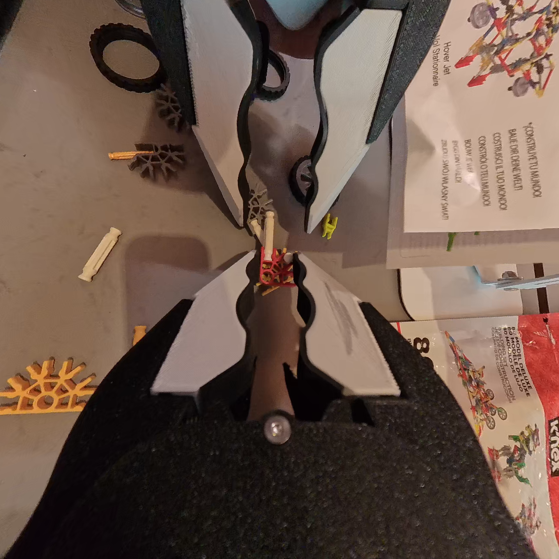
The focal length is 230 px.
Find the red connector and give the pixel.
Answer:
[273, 272]

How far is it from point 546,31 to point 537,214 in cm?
6.6

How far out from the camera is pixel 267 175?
0.600ft

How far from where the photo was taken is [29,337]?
120 mm

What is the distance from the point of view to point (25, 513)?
108 millimetres

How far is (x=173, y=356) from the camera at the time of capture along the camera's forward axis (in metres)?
0.072

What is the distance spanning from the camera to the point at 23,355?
0.118m

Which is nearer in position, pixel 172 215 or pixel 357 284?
pixel 172 215

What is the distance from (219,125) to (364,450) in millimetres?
127

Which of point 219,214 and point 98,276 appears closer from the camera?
point 98,276

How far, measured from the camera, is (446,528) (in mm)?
39

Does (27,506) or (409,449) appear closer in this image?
(409,449)

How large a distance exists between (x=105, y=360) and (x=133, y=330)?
0.065 feet

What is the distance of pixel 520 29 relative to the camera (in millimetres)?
81

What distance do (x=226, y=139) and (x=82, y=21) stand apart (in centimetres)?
15.5

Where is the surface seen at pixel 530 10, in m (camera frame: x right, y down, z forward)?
(0.087, -0.094, 0.082)

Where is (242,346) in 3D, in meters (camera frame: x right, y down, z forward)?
(-0.012, 0.022, 0.076)

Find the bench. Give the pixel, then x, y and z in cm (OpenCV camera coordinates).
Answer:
[60, 196], at (-12.5, -4.8, 13.4)

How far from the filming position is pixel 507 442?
0.207 m
